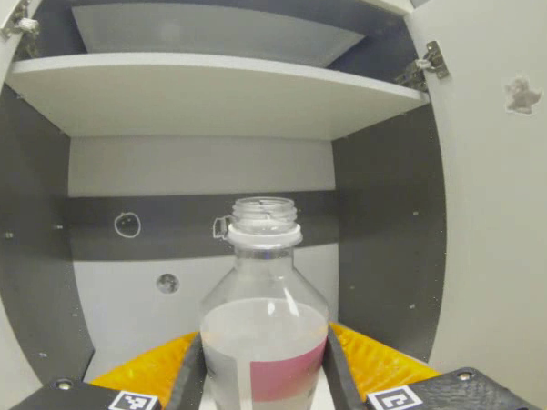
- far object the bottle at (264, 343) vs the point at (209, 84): The point at (209, 84)
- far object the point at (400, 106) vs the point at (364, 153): The point at (364, 153)
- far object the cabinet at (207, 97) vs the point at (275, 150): The point at (275, 150)
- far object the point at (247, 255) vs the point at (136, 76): The point at (136, 76)
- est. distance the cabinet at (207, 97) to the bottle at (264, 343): 0.303 metres
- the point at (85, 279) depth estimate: 0.407 metres
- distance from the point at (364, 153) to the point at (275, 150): 0.166 metres
